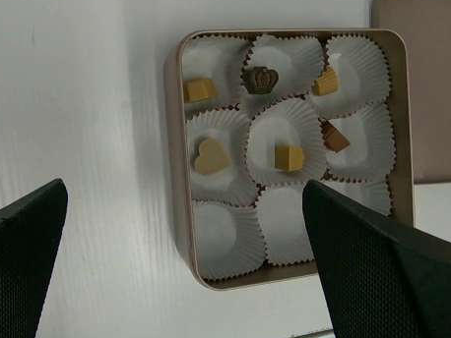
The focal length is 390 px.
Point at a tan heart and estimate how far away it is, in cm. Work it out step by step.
Pixel: (210, 155)
Endpoints: (201, 142), (216, 172)
Size in pixels = √((216 - 201)² + (172 - 142)²) = 34 px
Actual size ≈ 2.8 cm
Distance from the camera = focal length × actual size / size in pixels = 390 × 2.8 / 34 = 32.1 cm
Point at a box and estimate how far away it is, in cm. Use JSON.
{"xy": [175, 152], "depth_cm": 29.6}
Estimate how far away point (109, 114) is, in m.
0.303
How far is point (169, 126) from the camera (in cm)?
30.5
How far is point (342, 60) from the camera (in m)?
0.341
